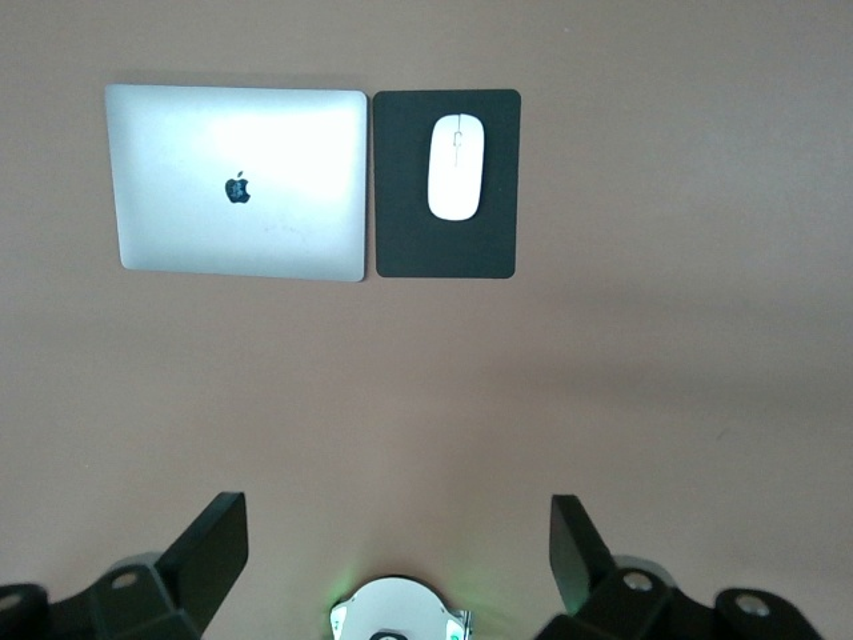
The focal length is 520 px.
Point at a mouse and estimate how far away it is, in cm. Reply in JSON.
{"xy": [457, 146], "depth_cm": 57.2}
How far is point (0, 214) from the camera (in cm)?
63.2
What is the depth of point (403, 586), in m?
0.703
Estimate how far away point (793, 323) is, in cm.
59.7
